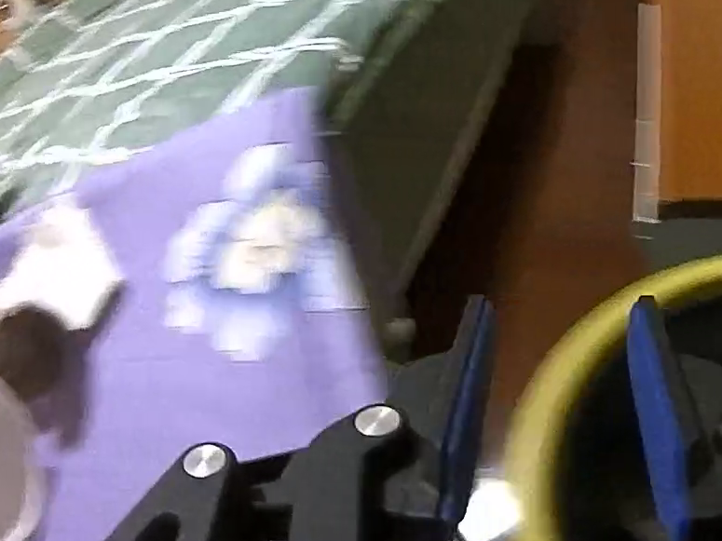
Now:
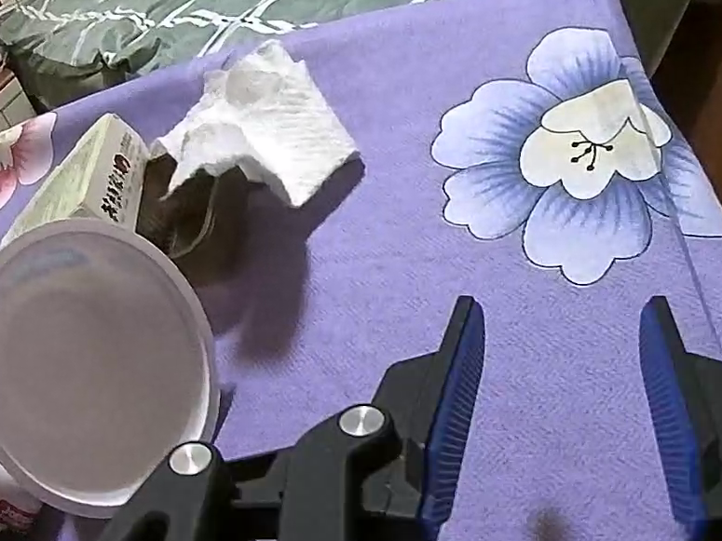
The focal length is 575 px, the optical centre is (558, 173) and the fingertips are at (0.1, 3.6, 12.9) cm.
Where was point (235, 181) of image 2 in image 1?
[36, 316]
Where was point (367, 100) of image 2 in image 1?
[127, 234]
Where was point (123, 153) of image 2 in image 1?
out of view
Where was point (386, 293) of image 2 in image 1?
[138, 386]
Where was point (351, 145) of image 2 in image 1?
[118, 274]
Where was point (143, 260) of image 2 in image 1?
out of view
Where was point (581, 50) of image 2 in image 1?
[266, 164]
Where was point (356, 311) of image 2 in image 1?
[123, 401]
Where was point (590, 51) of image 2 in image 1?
[271, 164]
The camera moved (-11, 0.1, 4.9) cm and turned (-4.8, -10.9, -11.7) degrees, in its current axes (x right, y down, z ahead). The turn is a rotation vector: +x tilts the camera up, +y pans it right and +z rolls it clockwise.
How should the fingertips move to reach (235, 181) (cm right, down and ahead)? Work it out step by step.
In image 1: (36, 316)
Lens distortion: too large to triangulate
Depth: about 21.6 cm
Right of the camera: about -13.7 cm
Down from the camera: about 0.3 cm
From the fingertips = (right, down, depth) - fingertips = (-13.7, 0.3, 21.6) - (0.1, 3.6, 12.9) = (-13.8, -3.3, 8.7) cm
Would closing now pinch that exact spot? no
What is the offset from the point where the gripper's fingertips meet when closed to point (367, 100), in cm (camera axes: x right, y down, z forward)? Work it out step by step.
In image 1: (127, 234)
Lens distortion: too large to triangulate
Depth: about 27.6 cm
Right of the camera: about -9.6 cm
Down from the camera: about -3.7 cm
From the fingertips = (right, down, depth) - fingertips = (-9.6, -3.7, 27.6) - (0.1, 3.6, 12.9) = (-9.7, -7.3, 14.7) cm
Would closing now pinch that exact spot? no
